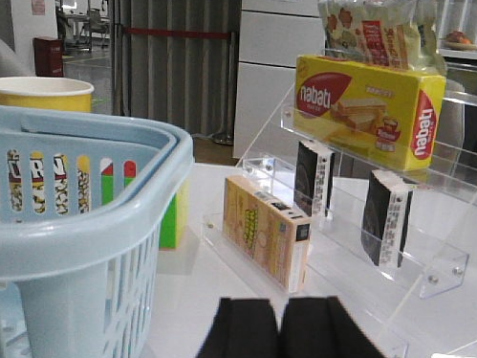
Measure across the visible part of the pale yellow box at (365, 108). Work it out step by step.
True span ≈ 9.3 cm
Endpoints: (358, 155), (372, 65)
Apparent span = sqrt((372 - 358)^2 + (155 - 65)^2) = 91 px
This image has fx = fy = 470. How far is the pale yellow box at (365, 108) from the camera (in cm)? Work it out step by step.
Depth = focal length * true span / apparent span = 470 * 9.3 / 91 = 48.0 cm
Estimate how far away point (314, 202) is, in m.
0.508
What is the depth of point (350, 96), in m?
0.506
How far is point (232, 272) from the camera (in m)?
0.541
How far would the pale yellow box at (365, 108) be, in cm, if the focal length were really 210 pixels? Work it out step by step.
Depth = focal length * true span / apparent span = 210 * 9.3 / 91 = 21.5 cm
